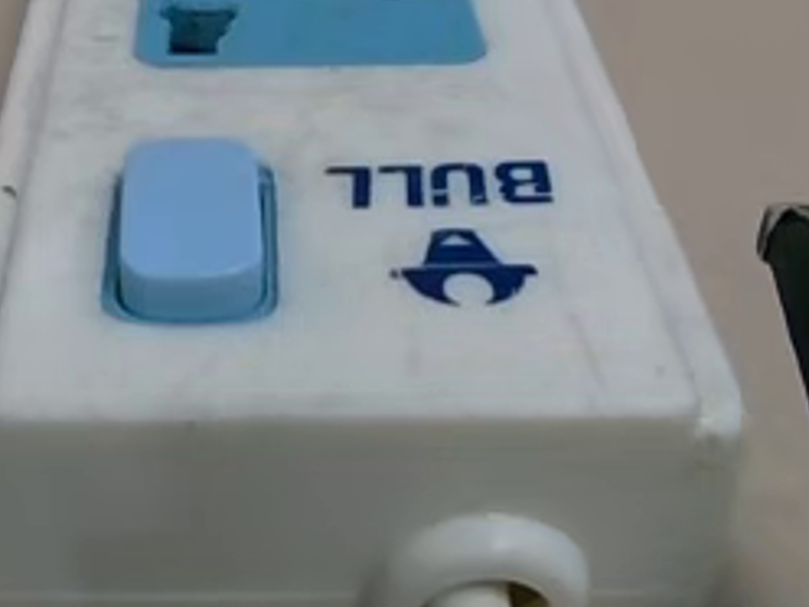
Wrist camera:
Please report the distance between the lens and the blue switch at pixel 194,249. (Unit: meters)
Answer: 0.094 metres.
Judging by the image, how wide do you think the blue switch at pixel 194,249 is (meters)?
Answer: 0.012 metres.
